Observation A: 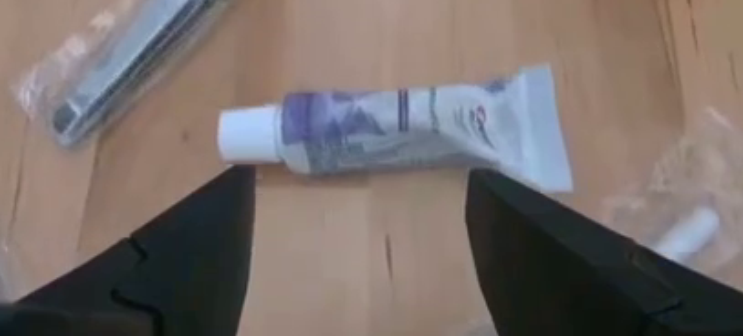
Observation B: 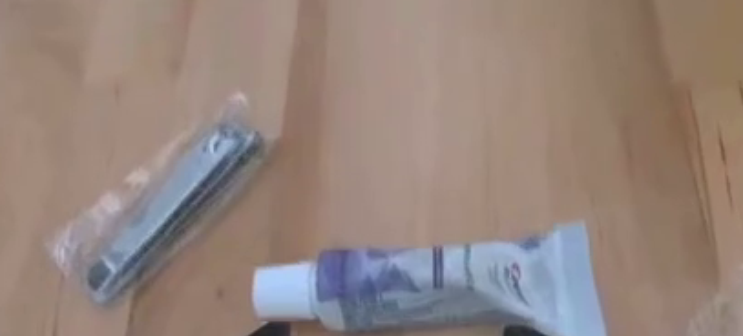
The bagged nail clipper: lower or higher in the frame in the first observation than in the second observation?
higher
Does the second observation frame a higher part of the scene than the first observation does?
yes
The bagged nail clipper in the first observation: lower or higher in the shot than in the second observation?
higher
